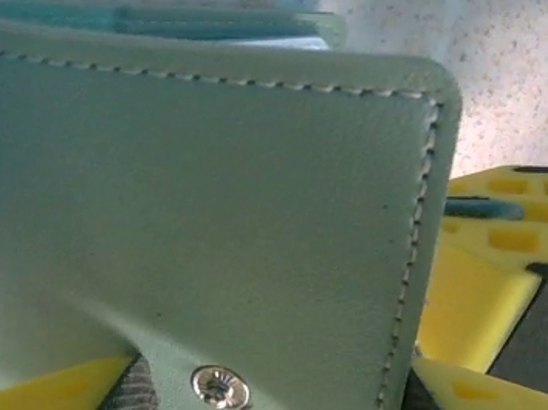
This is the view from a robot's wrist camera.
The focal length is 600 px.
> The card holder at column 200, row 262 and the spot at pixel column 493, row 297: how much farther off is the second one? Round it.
0.04 meters.
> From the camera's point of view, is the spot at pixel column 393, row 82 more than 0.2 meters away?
No
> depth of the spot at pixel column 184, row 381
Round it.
About 0.09 meters from the camera.
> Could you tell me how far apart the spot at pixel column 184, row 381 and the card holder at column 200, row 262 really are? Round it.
Approximately 0.02 meters.
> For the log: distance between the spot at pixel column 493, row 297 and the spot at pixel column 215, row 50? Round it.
About 0.08 meters, straight-line.
